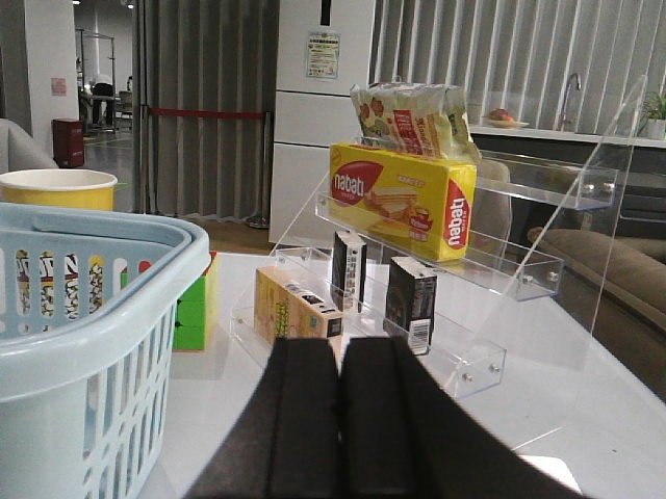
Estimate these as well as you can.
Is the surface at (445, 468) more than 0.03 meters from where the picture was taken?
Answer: yep
